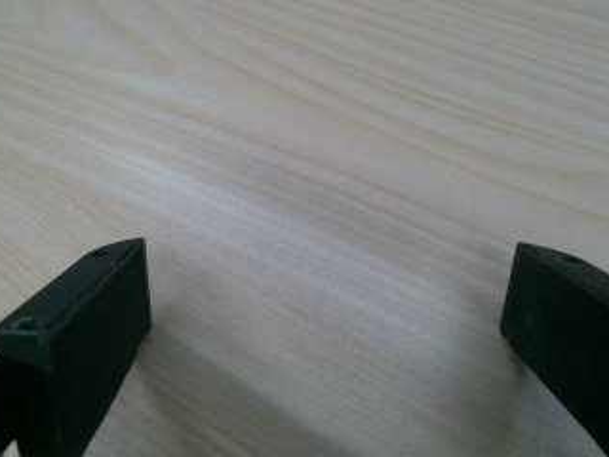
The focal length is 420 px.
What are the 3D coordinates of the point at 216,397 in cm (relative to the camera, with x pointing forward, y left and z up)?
(9.7, 2.1, -4.0)

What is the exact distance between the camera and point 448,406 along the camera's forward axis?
0.098 metres

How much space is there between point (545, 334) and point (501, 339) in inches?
1.11

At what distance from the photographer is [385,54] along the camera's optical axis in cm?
15.0

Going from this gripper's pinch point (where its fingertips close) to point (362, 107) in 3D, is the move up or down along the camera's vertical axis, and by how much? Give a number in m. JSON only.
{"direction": "up", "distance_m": 0.047}

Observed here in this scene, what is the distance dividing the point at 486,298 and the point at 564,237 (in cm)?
3.1

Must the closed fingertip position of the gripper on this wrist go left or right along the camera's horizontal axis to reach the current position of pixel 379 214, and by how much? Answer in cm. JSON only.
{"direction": "right", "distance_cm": 1.8}

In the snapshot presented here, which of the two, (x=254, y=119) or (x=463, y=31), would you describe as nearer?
(x=254, y=119)

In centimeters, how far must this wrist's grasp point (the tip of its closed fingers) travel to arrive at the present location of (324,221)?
1.1

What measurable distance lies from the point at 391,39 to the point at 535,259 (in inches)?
4.16

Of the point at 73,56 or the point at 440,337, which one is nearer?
the point at 440,337

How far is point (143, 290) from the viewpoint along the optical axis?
3.36 inches

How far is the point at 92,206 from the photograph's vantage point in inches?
4.64

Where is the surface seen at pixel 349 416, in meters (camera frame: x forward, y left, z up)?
(0.096, -0.010, -0.044)

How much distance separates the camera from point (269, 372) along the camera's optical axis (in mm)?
100

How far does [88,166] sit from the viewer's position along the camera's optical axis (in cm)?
12.4

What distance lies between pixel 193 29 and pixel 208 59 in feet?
0.058

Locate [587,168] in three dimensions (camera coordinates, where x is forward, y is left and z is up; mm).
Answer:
(130, -86, 18)

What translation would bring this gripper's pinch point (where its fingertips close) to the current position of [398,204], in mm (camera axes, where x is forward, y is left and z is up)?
(10, -24, 13)

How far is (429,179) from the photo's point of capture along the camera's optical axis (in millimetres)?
126

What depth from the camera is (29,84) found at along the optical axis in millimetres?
138

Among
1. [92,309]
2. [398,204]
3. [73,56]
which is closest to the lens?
[92,309]

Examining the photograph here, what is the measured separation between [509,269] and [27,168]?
14.4 cm

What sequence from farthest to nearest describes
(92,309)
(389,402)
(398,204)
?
(398,204) > (389,402) > (92,309)

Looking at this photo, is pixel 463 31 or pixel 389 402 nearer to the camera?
pixel 389 402

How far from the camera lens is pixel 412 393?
0.099m

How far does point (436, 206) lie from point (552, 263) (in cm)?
4.7
